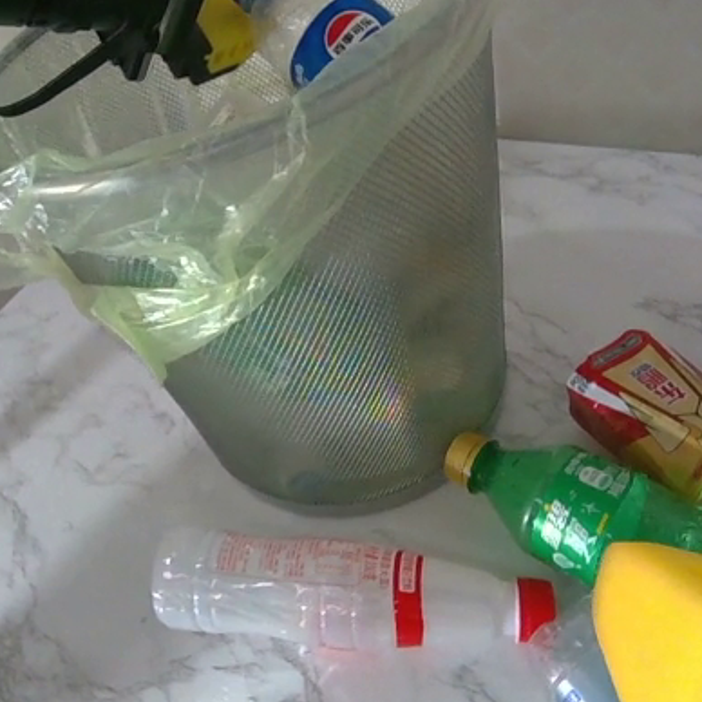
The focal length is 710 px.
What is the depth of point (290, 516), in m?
0.450
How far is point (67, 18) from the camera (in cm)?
31.0
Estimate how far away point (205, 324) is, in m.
0.292
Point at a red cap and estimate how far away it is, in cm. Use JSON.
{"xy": [536, 594], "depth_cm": 34.2}
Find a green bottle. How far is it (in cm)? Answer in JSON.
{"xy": [565, 500], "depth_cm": 33.9}
